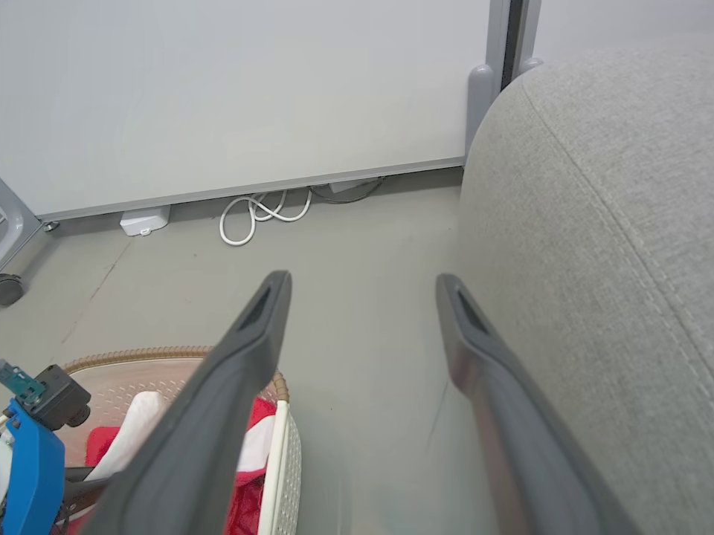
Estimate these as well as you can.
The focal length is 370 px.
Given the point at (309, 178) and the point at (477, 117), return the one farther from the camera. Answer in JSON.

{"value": "point at (309, 178)"}

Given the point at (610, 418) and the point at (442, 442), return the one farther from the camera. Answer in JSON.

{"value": "point at (442, 442)"}

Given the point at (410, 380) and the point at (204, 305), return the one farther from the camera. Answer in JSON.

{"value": "point at (204, 305)"}

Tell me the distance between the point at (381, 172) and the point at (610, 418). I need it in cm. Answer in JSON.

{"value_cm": 61.5}

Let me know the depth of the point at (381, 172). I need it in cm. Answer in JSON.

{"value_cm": 70.3}

